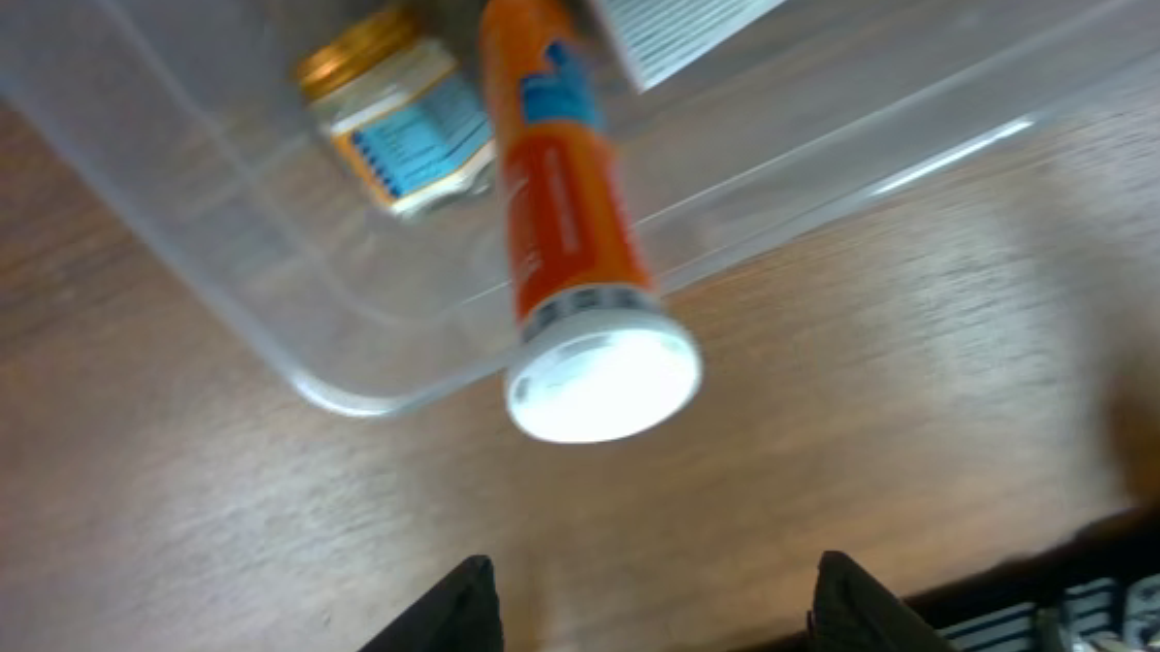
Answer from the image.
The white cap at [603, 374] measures 0.034 m across.
